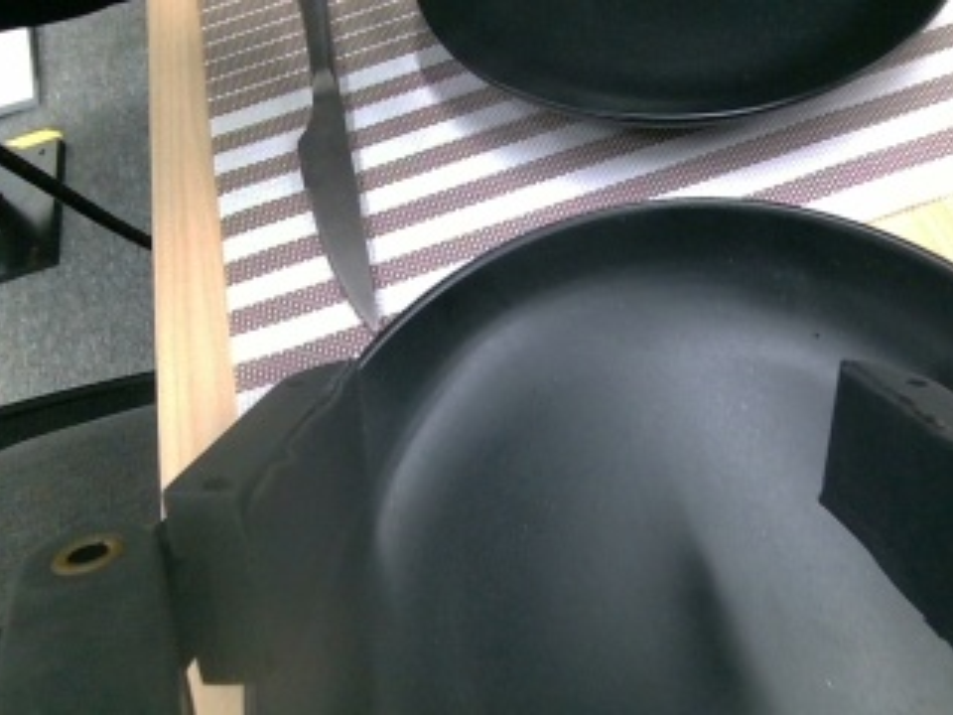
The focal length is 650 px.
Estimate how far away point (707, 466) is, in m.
0.172
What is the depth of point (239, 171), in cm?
26.1
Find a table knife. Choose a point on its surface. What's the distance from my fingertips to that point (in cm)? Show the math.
Where the fingertips would meet: at (591, 393), depth: about 11.2 cm
Table knife: at (335, 195), depth: about 24.6 cm
Ahead = object depth - fingertip depth = 24.6 - 11.2 = 13.4 cm
Right of the fingertips: about -8.7 cm
Down from the fingertips: about -6.8 cm
Straight-line distance = sqrt(ahead^2 + right^2 + down^2) = sqrt(13.4^2 + (-8.7)^2 + (-6.8)^2) = 17.4 cm
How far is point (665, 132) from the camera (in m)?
0.242
